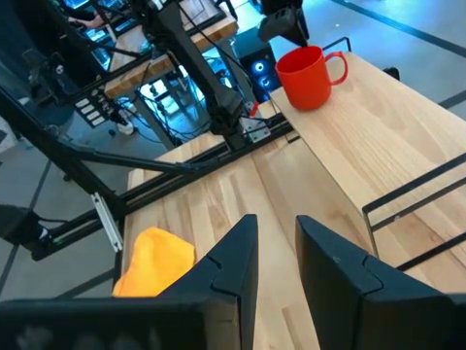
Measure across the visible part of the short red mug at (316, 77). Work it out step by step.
True size ≈ 10.5 cm
Endpoints: (301, 47), (327, 100)
Size in pixels = √((327 − 301)² + (100 − 47)²) = 59 px
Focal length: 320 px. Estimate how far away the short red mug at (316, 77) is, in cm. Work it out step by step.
Depth = focal length × true size / size in pixels = 320 × 10.5 / 59 = 56.9 cm
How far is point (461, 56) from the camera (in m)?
2.116
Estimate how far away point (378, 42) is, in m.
2.617
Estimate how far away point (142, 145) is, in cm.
267.8
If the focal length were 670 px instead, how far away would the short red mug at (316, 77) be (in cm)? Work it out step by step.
Depth = focal length × true size / size in pixels = 670 × 10.5 / 59 = 119.2 cm
